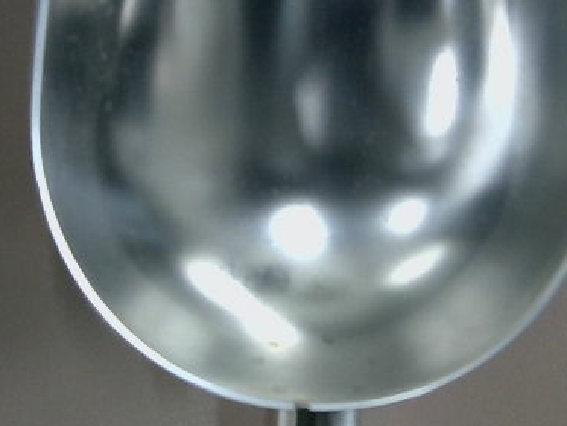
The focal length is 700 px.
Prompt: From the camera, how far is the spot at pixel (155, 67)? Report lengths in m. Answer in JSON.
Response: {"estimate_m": 0.141}

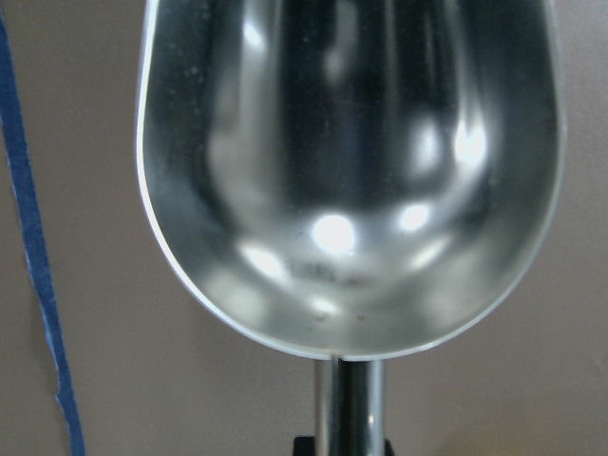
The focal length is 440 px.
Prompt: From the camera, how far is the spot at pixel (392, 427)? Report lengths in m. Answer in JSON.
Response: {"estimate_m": 0.262}

